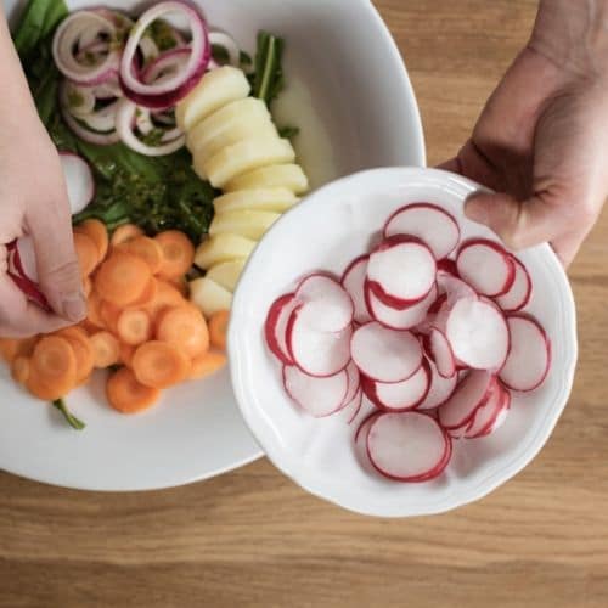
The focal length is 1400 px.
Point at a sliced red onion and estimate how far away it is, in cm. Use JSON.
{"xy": [84, 35], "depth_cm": 79.4}
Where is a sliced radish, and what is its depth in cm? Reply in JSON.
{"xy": [407, 446], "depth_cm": 65.2}
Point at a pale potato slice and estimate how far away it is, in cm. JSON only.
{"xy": [243, 158], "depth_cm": 77.4}
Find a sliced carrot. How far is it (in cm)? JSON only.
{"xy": [122, 279], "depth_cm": 77.7}
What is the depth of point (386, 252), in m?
0.652
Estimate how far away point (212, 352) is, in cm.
79.5
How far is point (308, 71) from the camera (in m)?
0.799
